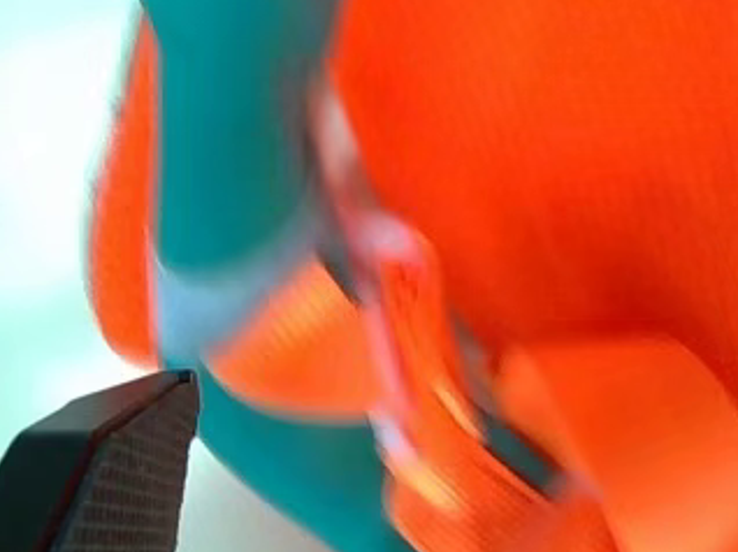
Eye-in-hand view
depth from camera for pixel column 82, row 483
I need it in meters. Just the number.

0.071

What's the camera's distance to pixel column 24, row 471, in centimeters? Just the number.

7.4

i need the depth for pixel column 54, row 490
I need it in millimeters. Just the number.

70

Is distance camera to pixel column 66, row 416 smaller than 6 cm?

No.

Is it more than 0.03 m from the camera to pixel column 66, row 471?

Yes.

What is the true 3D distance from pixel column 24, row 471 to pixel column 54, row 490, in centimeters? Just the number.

0.5

